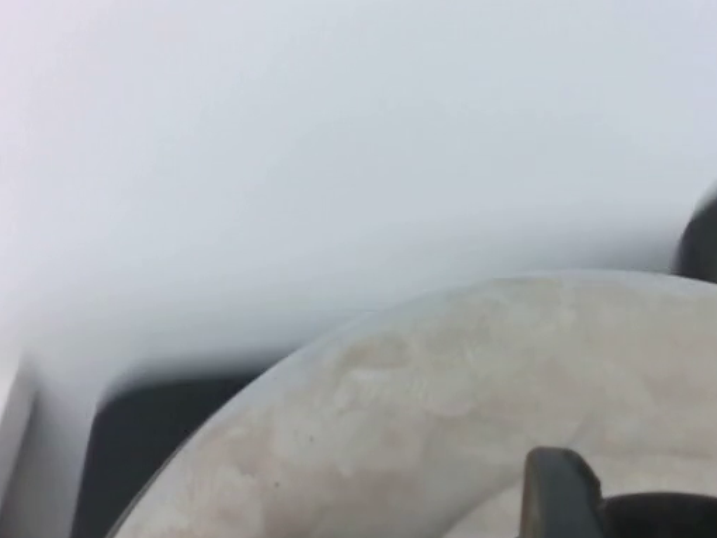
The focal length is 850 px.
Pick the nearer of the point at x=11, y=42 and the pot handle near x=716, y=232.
the point at x=11, y=42
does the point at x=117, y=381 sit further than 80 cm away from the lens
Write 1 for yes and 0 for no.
0
